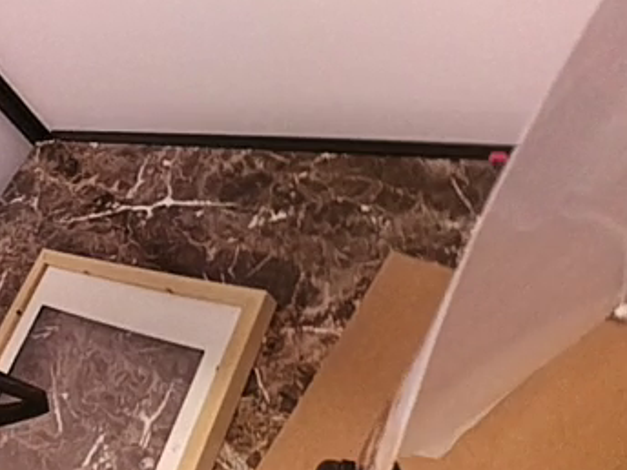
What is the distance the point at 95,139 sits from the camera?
87.9cm

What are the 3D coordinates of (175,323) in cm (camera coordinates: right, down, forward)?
(-13.6, 8.8, 60.6)

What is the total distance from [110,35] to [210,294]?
0.346 m

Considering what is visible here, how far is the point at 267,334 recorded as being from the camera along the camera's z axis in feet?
1.901

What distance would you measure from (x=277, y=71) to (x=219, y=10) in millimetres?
92

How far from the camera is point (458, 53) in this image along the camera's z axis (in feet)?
1.759

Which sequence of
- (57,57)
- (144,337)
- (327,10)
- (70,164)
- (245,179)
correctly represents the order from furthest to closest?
(70,164)
(57,57)
(245,179)
(144,337)
(327,10)

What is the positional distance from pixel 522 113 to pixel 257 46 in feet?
0.911

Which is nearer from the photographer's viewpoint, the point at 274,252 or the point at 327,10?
the point at 327,10

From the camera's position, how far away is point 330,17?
557 millimetres

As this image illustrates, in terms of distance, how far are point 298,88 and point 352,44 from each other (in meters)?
0.102

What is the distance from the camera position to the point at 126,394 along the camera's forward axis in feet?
1.967

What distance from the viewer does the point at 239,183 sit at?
0.707 meters

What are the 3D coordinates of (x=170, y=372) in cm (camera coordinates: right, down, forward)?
(-14.0, 13.6, 59.5)

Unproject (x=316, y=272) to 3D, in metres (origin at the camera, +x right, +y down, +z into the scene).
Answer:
(0.003, 0.036, 0.596)

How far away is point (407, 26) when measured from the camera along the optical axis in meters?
0.533

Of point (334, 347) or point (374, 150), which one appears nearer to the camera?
point (334, 347)

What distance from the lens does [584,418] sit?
0.425 meters

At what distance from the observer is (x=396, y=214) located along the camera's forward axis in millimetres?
600

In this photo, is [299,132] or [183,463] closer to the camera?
[183,463]

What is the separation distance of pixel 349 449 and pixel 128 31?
20.25 inches

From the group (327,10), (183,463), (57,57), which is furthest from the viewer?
(57,57)

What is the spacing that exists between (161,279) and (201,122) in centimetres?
24.5
